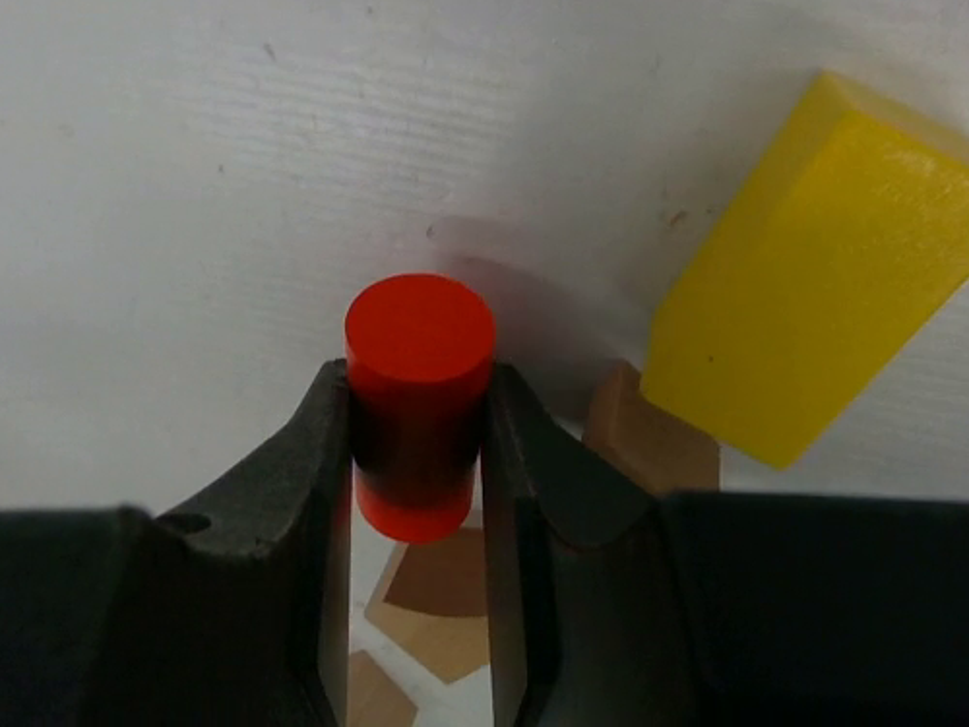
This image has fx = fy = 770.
Tap the red cylinder @ (419, 336) on its left side, camera view. Does the red cylinder @ (419, 336) end up closer or farther, relative to the yellow block @ (826, 272)?

closer

Quick one: tapping the yellow block @ (826, 272) to move it farther from the red cylinder @ (419, 336). left or right side, as seen in the image?

left

